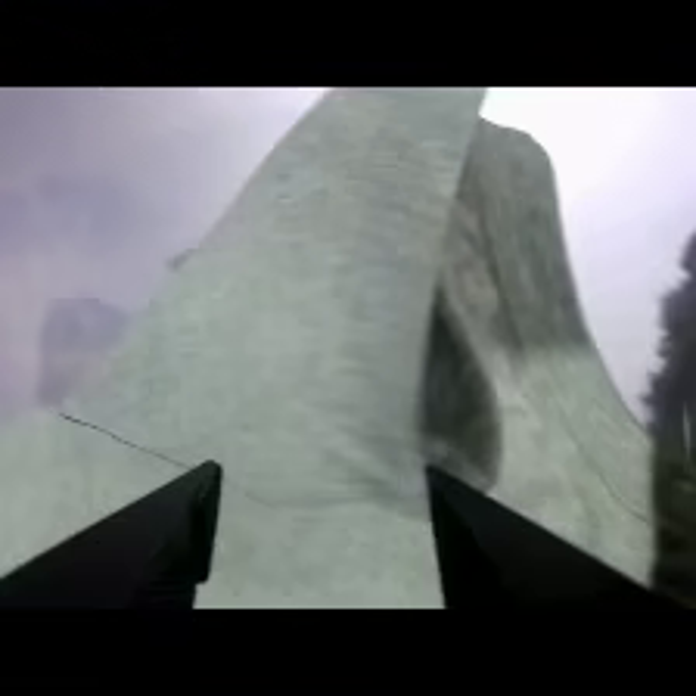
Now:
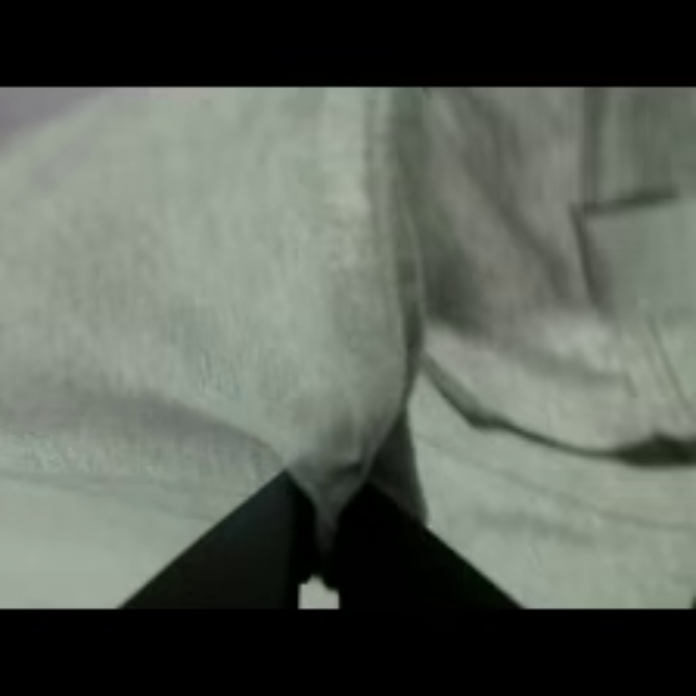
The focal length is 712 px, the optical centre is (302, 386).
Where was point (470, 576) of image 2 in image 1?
on the gripper
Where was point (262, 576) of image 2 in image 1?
on the gripper
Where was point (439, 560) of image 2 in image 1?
on the gripper
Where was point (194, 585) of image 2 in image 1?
on the gripper
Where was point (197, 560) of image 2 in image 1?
on the gripper
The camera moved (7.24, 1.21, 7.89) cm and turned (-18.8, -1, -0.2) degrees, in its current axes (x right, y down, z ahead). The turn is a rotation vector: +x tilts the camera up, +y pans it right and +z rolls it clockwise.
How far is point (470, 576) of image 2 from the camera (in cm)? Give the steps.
Same point in image 1: it moves with the camera, so can't triangulate
Depth by eye ~ 10.8 cm
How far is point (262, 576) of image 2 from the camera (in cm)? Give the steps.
Same point in image 1: it moves with the camera, so can't triangulate
Depth by eye ~ 10.8 cm
